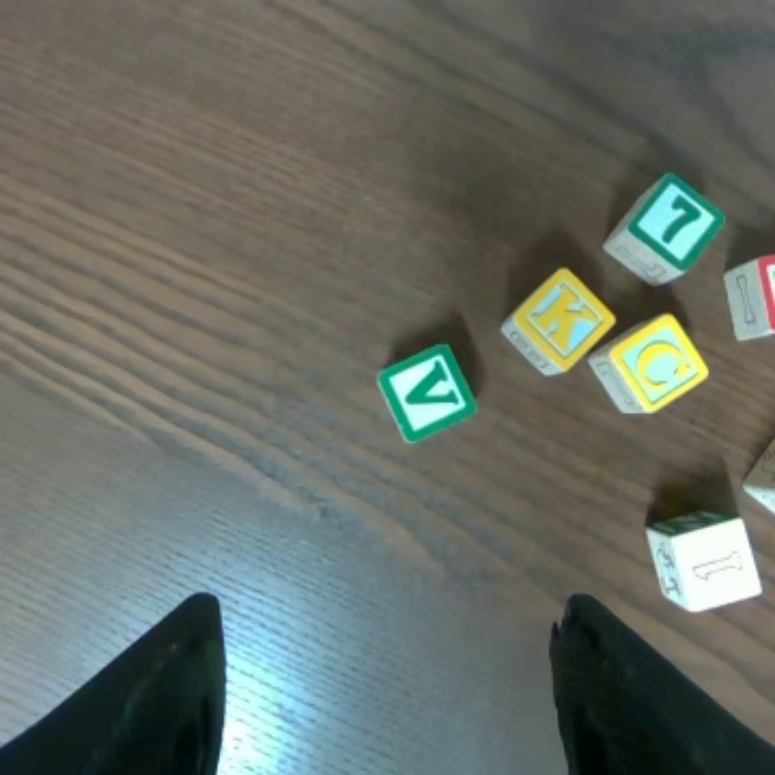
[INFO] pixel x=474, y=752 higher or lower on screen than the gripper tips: lower
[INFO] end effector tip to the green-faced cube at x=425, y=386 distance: 7.0 in
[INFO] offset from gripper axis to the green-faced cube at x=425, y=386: right by 0.6 in, down by 1.8 in
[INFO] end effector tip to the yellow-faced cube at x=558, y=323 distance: 7.8 in
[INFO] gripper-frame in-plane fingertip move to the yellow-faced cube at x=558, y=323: right by 2.7 in, down by 1.0 in
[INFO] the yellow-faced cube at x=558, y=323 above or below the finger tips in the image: above
